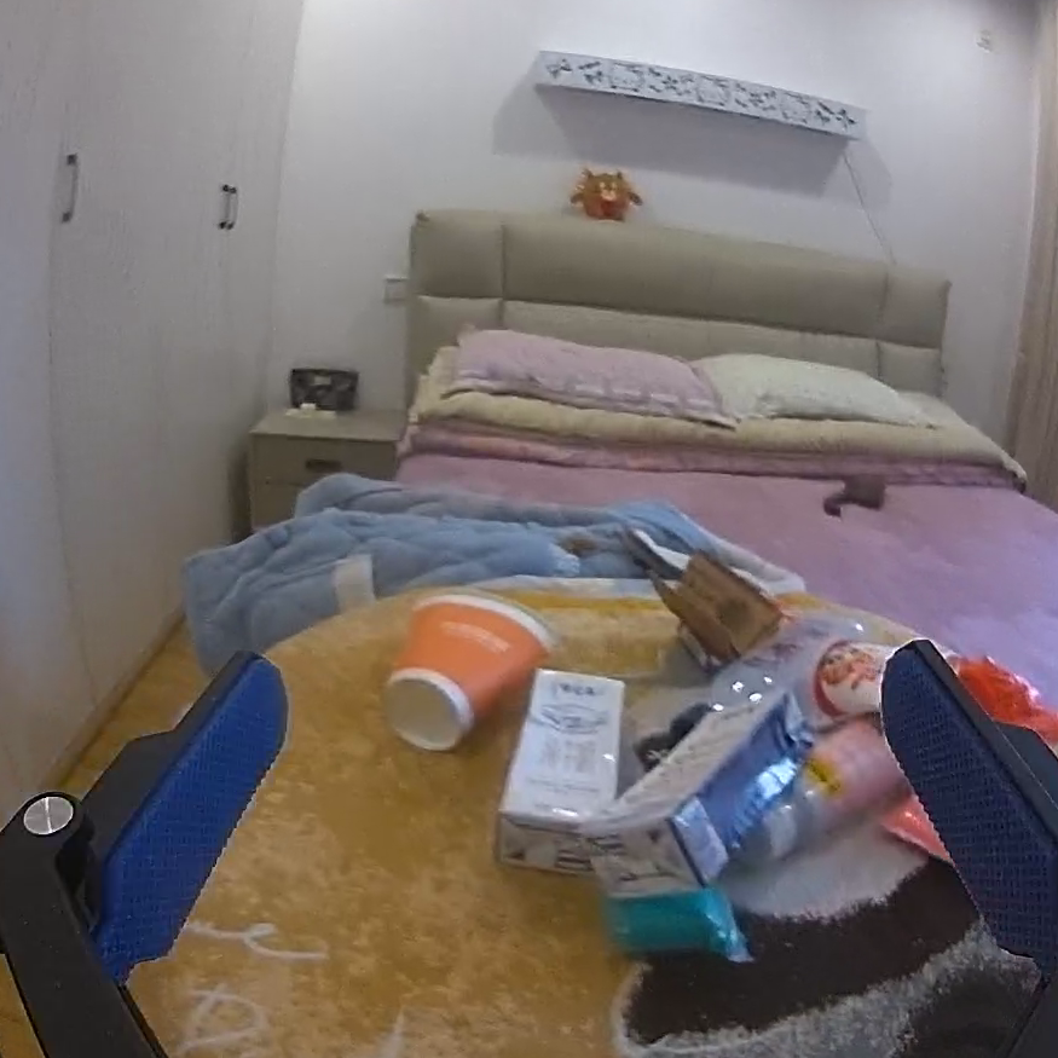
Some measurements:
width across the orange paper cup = 7.4 cm
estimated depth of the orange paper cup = 41.7 cm
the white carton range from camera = 35.3 cm
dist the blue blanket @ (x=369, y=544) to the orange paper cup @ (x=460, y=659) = 41.3 cm
